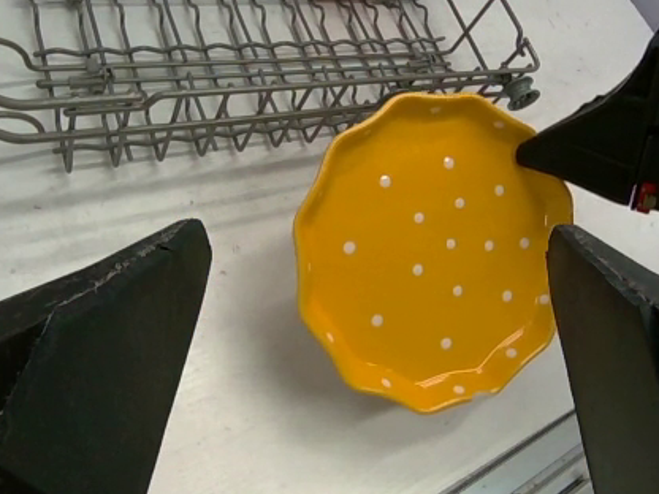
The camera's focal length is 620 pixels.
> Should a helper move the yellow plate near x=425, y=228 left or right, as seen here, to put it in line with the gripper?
left
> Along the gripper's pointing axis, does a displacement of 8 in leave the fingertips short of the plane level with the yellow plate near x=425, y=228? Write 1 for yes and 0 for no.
0
